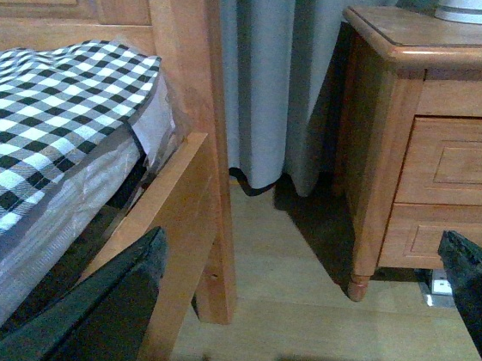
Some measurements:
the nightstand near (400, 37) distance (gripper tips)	0.406 meters
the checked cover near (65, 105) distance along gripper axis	0.166 meters
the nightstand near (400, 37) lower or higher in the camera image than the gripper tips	higher
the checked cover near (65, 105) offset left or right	left 0.162 meters
